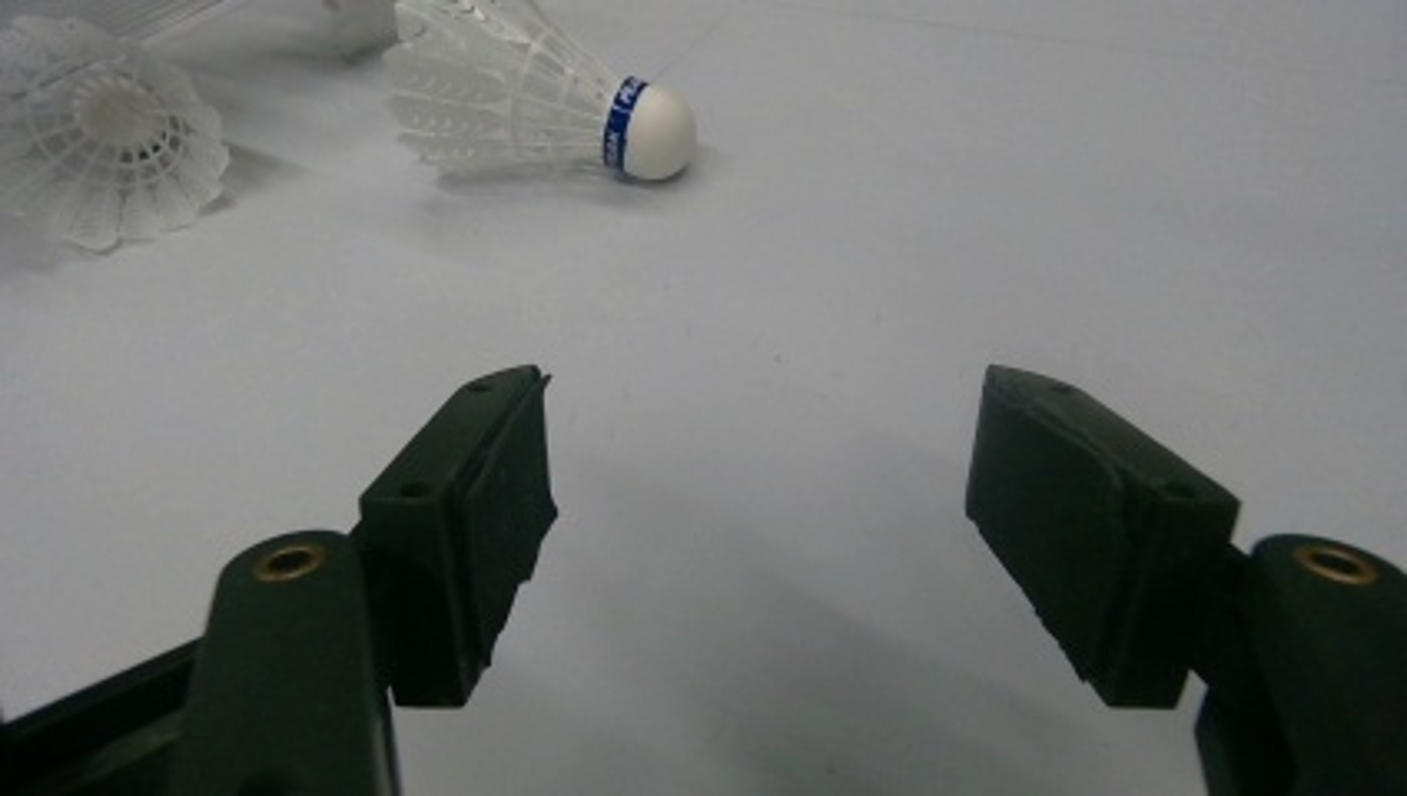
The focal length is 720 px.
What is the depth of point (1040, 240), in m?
0.183
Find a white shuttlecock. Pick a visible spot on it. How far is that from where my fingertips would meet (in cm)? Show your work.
Where the fingertips would meet: pixel (759, 439), depth: about 11.2 cm
White shuttlecock: pixel (506, 101), depth: about 19.4 cm
Ahead = object depth - fingertip depth = 19.4 - 11.2 = 8.2 cm
Right of the fingertips: about -6.2 cm
Down from the fingertips: about -8.7 cm
Distance = sqrt(ahead^2 + right^2 + down^2) = sqrt(8.2^2 + (-6.2)^2 + (-8.7)^2) = 13.5 cm
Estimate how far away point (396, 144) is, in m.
0.245
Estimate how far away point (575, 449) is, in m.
0.154
